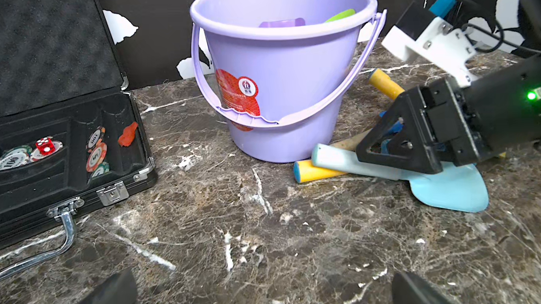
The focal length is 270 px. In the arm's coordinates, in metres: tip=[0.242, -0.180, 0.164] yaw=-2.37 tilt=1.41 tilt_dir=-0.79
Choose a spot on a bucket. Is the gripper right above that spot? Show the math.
Bucket: at (283, 80)
Spot straight below the gripper: below the picture
Offset right in the picture ≈ 0.021 m
Offset up in the picture ≈ 0.198 m
Picture right, in the arm's axes = (cos(yaw), sin(yaw)) = (cos(-2.37), sin(-2.37)) = (-0.717, -0.697)
Picture up, in the arm's axes = (-sin(yaw), cos(yaw)) = (0.697, -0.717)
Move = offset right × picture right + offset up × picture up = 0.021 × (-0.717, -0.697) + 0.198 × (0.697, -0.717) = (0.123, -0.157) m
New position = tip + move = (0.242, -0.180) + (0.123, -0.157) = (0.365, -0.337) m
Distance to move = √(0.123² + (-0.157)²) = 0.199 m
Lined up (within 0.02 m)? 0.199 ≥ 0.02, so no
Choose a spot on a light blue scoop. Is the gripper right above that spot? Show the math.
Light blue scoop: at (451, 186)
Spot straight below the gripper: below the picture
Offset right in the picture ≈ 0.215 m
Offset up in the picture ≈ 0.166 m
Picture right, in the arm's axes = (cos(yaw), sin(yaw)) = (cos(-2.37), sin(-2.37)) = (-0.717, -0.697)
Picture up, in the arm's axes = (-sin(yaw), cos(yaw)) = (0.697, -0.717)
Move = offset right × picture right + offset up × picture up = 0.215 × (-0.717, -0.697) + 0.166 × (0.697, -0.717) = (-0.038, -0.269) m
New position = tip + move = (0.242, -0.180) + (-0.038, -0.269) = (0.204, -0.449) m
Distance to move = √((-0.038)² + (-0.269)²) = 0.272 m
Lined up (within 0.02 m)? 0.272 ≥ 0.02, so no
